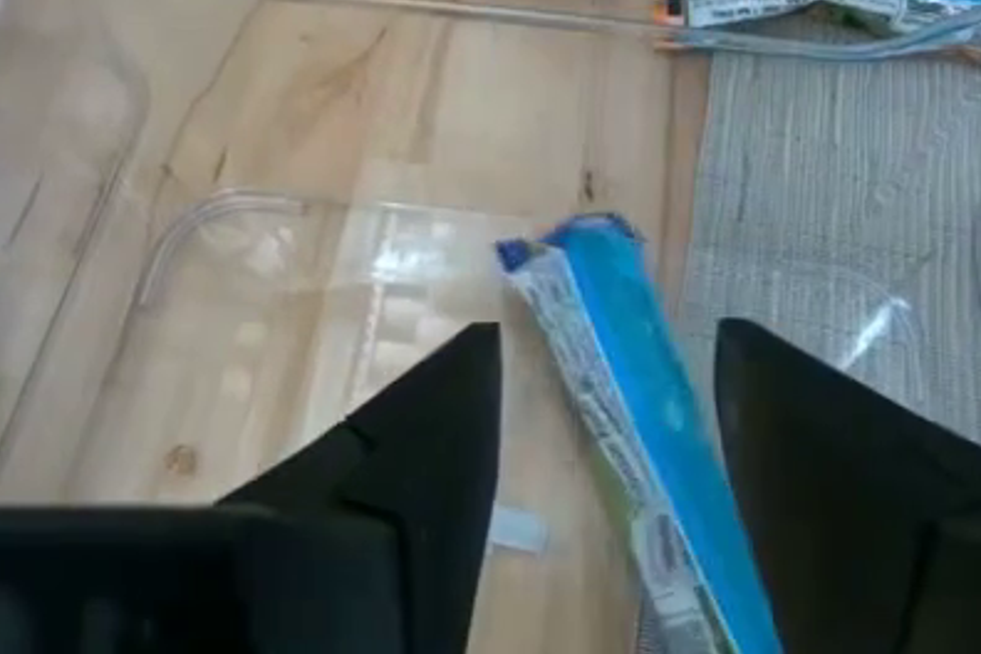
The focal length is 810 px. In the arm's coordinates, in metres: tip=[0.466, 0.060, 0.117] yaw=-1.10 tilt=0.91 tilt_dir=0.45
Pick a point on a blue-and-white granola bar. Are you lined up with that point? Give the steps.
Blue-and-white granola bar: at (632, 417)
Spot straight below the gripper: (571, 533)
Error right in the image ≈ 0.014 m
Error up in the image ≈ 0.023 m
Image right, in the arm's axes = (cos(yaw), sin(yaw)) = (cos(-1.10), sin(-1.10)) = (0.454, -0.891)
Image up, in the arm's axes = (-sin(yaw), cos(yaw)) = (0.891, 0.454)
Move = error right * image right + error up * image up = 0.014 * (0.454, -0.891) + 0.023 * (0.891, 0.454) = (0.027, -0.002) m
Target = tip + move = (0.466, 0.060) + (0.027, -0.002) = (0.493, 0.058) m
Length of the move = sqrt(0.027^2 + (-0.002)^2) = 0.027 m
Lined up (within 0.02 m)? 0.027 >= 0.02, so no
